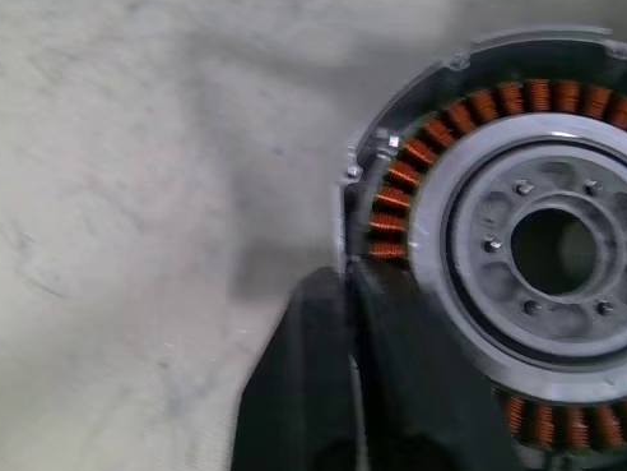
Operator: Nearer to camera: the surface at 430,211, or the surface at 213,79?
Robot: The surface at 430,211
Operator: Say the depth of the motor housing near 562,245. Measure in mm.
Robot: 110 millimeters
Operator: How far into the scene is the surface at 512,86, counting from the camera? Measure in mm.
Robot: 106 millimeters
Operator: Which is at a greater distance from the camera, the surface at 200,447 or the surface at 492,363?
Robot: The surface at 200,447
